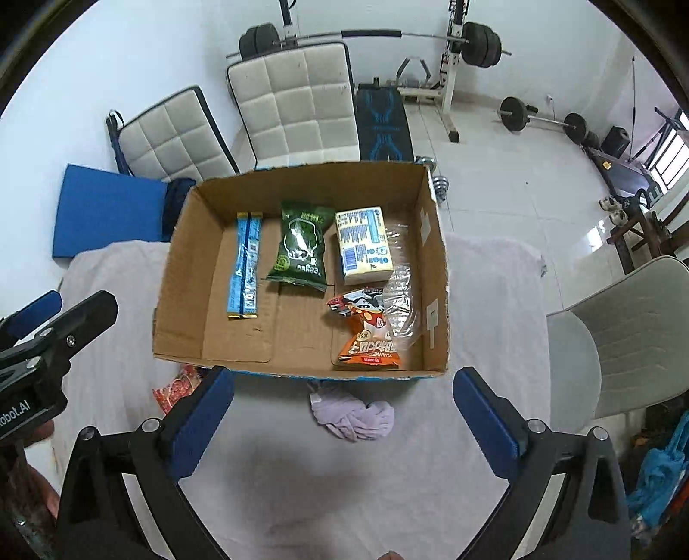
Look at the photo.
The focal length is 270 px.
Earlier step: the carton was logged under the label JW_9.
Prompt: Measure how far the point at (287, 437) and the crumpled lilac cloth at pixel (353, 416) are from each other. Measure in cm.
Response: 9.9 cm

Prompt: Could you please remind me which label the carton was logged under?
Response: JW_9

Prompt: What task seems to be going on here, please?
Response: Packing or unpacking packaged items

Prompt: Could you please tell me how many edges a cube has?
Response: Twelve edges

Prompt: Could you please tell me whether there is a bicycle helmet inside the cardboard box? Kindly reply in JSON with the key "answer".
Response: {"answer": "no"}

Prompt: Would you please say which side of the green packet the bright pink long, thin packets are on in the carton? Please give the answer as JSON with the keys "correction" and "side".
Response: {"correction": "the long, thin packets are blue, not bright pink", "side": "left"}

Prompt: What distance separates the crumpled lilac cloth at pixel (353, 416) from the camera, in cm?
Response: 28.5 cm

